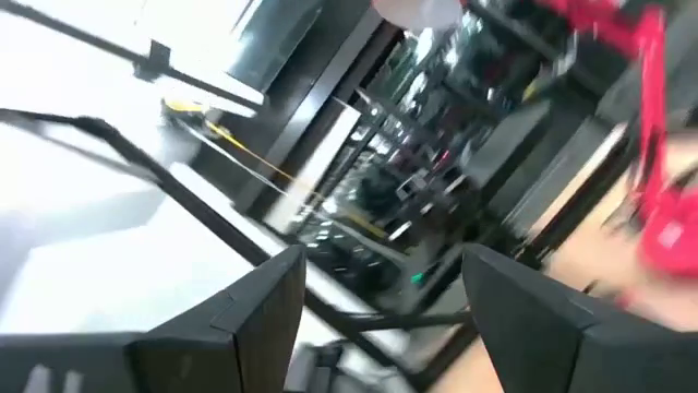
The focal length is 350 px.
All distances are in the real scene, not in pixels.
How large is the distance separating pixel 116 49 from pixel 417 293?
1668 mm

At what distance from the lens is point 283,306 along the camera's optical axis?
0.265 feet

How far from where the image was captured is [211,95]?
2383mm

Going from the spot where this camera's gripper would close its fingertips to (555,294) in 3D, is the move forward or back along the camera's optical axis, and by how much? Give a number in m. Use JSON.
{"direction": "back", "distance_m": 0.038}

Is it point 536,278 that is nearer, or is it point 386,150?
point 536,278

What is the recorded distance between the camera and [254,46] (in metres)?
3.125

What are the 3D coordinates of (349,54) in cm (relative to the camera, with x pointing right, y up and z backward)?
(-5.2, 131.9, -327.1)

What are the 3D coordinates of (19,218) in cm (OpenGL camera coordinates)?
(-235.9, -15.5, -246.0)

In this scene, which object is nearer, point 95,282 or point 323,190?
point 95,282

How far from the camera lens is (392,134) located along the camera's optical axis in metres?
3.494

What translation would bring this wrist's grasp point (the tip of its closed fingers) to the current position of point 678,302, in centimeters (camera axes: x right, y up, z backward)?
(37.3, -10.7, -30.7)

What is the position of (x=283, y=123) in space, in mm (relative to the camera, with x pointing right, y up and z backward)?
(-718, 725, -3527)

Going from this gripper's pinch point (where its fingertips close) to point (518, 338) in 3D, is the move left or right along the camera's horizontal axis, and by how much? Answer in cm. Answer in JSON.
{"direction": "right", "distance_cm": 2.5}

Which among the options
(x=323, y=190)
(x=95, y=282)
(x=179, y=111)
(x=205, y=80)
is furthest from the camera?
(x=323, y=190)

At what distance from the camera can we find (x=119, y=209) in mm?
3083

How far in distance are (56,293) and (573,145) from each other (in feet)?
12.972

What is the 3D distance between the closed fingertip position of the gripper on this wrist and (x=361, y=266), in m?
3.836

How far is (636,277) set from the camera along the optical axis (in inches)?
19.57

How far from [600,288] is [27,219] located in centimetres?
335.1

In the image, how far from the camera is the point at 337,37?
3252 millimetres

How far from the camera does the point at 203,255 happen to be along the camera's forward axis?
125.63 inches

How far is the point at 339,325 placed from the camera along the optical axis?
817 millimetres

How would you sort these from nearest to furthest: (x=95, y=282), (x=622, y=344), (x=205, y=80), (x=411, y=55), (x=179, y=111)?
(x=622, y=344), (x=205, y=80), (x=95, y=282), (x=179, y=111), (x=411, y=55)

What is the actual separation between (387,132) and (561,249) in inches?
113.36

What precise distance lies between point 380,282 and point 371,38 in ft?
8.070

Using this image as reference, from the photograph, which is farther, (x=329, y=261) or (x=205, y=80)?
(x=329, y=261)

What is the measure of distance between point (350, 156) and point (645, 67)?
3.159 metres
